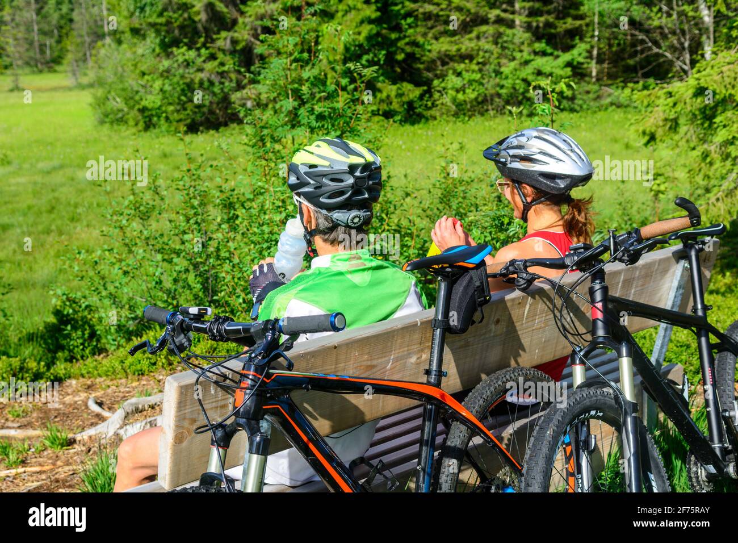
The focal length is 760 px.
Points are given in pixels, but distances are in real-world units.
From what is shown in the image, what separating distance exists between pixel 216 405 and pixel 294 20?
5.05 m

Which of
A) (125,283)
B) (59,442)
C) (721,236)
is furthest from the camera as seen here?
(721,236)

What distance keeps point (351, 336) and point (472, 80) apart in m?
24.5

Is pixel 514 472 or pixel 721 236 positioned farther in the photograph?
pixel 721 236

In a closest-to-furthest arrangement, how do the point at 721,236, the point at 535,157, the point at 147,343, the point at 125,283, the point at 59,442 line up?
the point at 147,343 < the point at 535,157 < the point at 59,442 < the point at 125,283 < the point at 721,236

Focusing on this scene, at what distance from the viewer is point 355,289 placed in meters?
3.05

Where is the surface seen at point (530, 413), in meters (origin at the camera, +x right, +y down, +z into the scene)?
(0.77, 0.68, 3.63)

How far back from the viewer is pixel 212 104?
25.2m

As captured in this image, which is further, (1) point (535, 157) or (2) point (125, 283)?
(2) point (125, 283)

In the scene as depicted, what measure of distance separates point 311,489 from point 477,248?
110 centimetres

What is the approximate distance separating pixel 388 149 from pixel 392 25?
41.0 ft

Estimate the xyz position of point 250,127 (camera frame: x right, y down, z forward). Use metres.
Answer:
(-1.04, -1.26, 6.70)

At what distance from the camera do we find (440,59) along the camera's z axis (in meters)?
28.7

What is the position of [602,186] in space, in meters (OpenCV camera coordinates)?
(4.43, -1.62, 14.48)

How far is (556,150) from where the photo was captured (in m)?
3.85

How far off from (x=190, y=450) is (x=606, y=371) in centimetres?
292

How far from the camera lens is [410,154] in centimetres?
1736

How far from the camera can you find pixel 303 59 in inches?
266

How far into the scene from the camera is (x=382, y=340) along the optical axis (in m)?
2.95

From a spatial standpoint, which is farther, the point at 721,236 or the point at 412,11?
the point at 412,11

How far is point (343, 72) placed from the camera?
7055 millimetres

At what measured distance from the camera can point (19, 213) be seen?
13.5 metres
